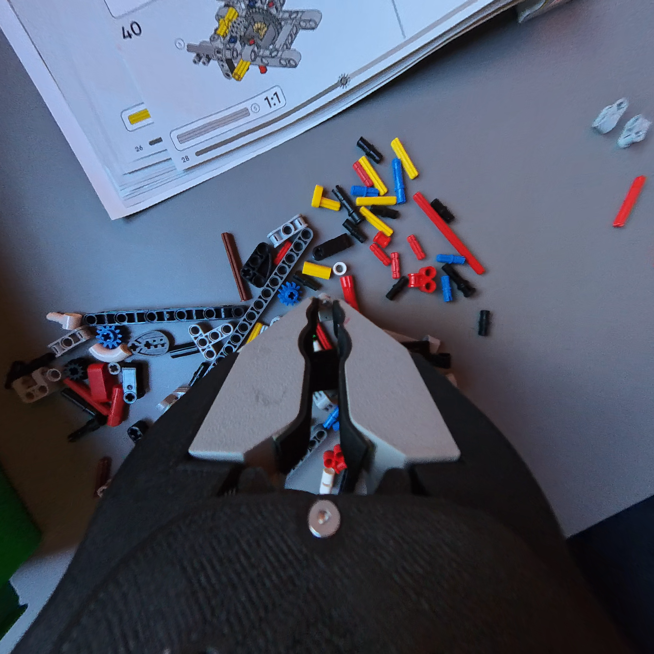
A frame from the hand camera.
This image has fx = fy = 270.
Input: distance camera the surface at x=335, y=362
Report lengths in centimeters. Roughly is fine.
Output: Around 16 centimeters
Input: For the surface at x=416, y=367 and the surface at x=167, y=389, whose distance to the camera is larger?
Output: The surface at x=167, y=389
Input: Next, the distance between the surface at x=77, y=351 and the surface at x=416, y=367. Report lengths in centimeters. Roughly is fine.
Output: Around 19 centimeters
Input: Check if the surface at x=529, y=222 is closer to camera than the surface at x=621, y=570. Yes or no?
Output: Yes
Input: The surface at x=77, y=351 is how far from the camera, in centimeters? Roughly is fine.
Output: Around 16 centimeters
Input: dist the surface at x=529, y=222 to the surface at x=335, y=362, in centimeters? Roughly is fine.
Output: Around 15 centimeters
